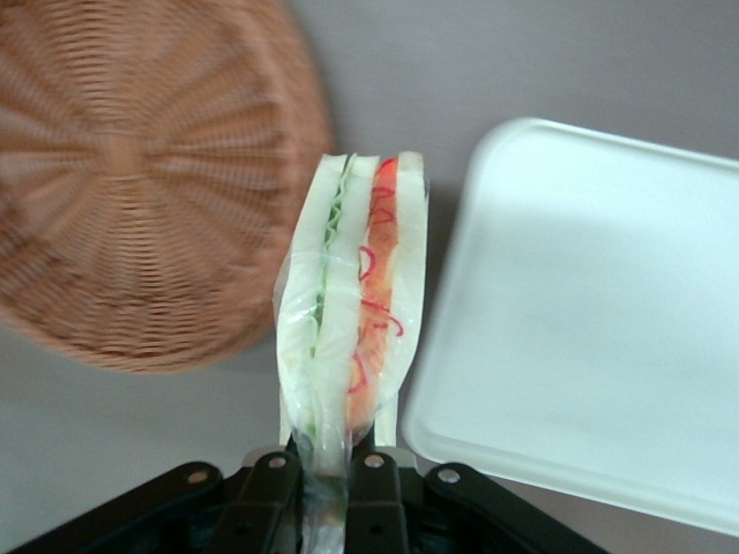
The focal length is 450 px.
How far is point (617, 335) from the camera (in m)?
0.32
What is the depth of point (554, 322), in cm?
31.8
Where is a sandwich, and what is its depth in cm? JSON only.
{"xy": [352, 312], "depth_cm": 13.9}
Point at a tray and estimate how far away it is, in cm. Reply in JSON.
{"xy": [599, 312], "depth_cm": 31.1}
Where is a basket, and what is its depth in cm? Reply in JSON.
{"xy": [127, 173], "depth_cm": 30.6}
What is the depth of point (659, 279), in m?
0.30
